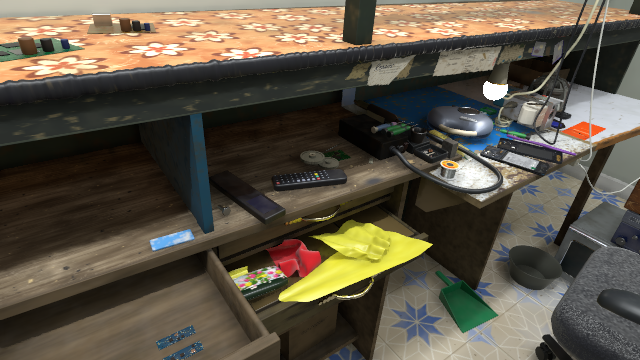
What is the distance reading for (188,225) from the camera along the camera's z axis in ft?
2.335

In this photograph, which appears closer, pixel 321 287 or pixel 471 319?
pixel 321 287

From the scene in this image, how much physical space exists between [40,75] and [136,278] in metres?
0.400

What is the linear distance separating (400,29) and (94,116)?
0.651 m

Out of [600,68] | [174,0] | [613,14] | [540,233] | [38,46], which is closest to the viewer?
[38,46]

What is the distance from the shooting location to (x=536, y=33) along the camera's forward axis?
0.973 m

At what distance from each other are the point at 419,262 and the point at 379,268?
1.058 meters

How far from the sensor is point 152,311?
655 millimetres

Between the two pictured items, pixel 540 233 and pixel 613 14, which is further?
pixel 540 233

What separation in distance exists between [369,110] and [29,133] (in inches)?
35.25

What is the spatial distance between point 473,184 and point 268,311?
0.555 m

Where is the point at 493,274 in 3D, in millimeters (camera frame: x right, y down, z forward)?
(797, 434, 1775)

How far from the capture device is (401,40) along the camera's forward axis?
762 mm

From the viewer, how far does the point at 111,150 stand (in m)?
0.940

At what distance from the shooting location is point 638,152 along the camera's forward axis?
2.298 metres

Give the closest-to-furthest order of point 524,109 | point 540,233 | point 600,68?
point 524,109
point 600,68
point 540,233

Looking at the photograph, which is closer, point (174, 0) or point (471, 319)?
point (174, 0)

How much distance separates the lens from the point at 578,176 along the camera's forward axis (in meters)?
2.592

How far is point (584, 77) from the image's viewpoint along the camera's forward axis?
67.33 inches

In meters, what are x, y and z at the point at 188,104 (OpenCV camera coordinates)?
(-0.192, -0.110, 0.565)

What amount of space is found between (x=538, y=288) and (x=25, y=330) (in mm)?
1804

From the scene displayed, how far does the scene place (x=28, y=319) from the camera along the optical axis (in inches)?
24.75

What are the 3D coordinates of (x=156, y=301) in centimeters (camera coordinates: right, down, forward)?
(-28.5, 21.2, 67.4)
